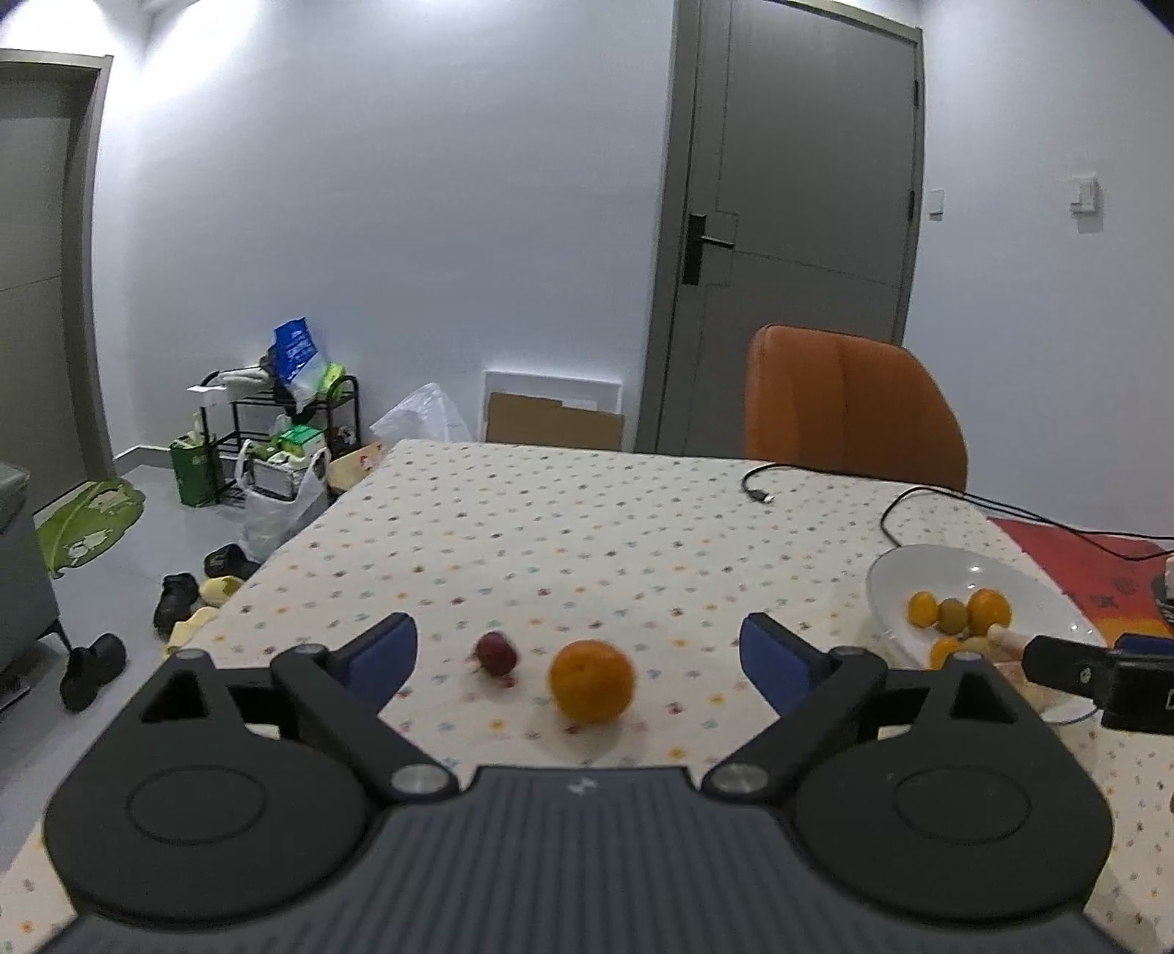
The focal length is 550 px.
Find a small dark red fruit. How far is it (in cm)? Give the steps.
Pixel: (495, 652)
Edges: (481, 637), (510, 672)
Apparent span = sqrt((510 - 481)^2 + (672 - 637)^2) = 45 px
Real span: about 2.4 cm
Depth = focal length * real span / apparent span = 550 * 2.4 / 45 = 29.3 cm
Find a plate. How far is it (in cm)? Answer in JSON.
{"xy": [946, 569], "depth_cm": 35.9}
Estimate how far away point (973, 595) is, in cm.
32.1
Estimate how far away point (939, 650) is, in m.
0.28
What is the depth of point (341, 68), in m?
1.36
